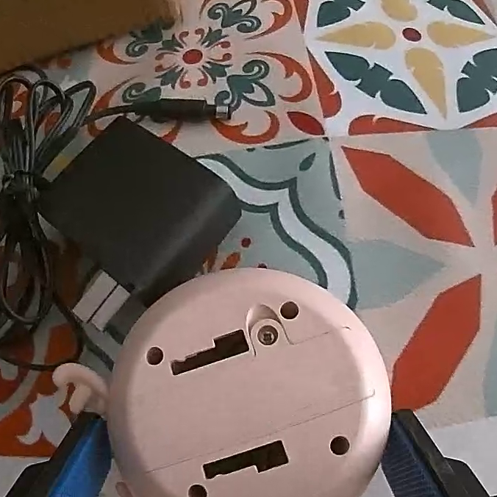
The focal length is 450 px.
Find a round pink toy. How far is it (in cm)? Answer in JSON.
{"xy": [252, 403], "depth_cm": 9.9}
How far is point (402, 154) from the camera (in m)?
0.145
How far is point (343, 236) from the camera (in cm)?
14.2
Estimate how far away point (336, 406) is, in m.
0.098
